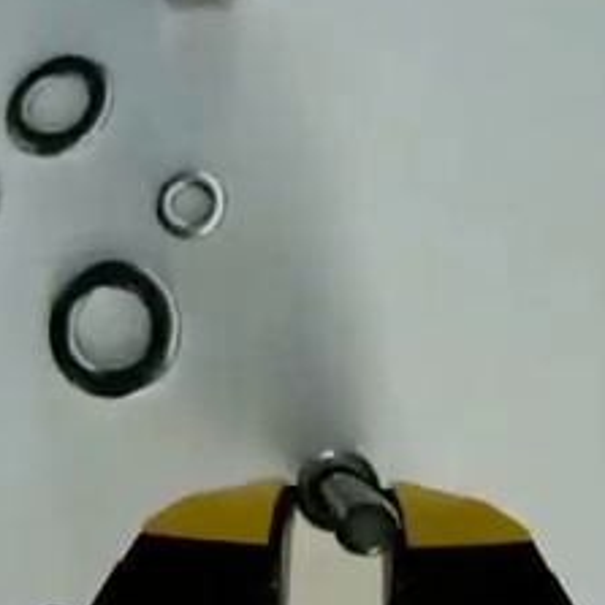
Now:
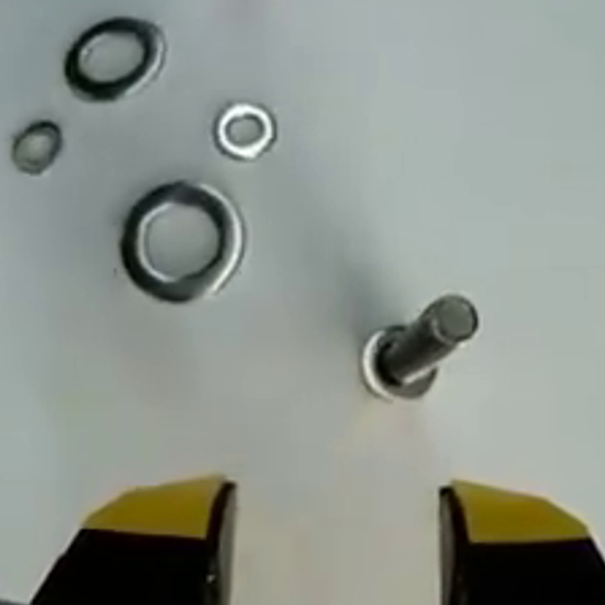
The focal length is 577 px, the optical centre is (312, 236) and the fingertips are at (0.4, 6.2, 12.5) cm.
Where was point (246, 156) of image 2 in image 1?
[191, 233]
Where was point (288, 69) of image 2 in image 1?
[252, 118]
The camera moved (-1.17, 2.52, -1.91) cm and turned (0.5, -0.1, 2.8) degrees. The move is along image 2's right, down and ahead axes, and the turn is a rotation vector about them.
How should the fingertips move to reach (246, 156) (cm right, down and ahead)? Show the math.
Match in image 1: (191, 233)
Lens distortion: small
With the camera's turn undone = (191, 233) rotated by (-0.5, 0.1, -2.8) degrees = (192, 244)
Disparity in y = 244 - 156 = 88 px
Pixels from centre = 244 - 236 = 8 px
Depth = (focal length · move down - pixels from centre · move ahead) / disparity = (577 · 2.52 - 8 · (-1.91)) / 88 = (1454.04 - (-15.28)) / 88 = 1469.32 / 88 = 16.7 cm
Right of the camera = (x - centre x) · depth / focal length = (246 - 312) · 16.7 / 577 = -1.9 cm
Down from the camera = (y - centre y) · depth / focal length = (156 - 236) · 16.7 / 577 = -2.3 cm
From the fingertips = (right, down, depth) - fingertips = (-1.9, -2.3, 16.7) - (0.4, 6.2, 12.5) = (-2.3, -8.5, 4.2) cm
Between the fingers? no
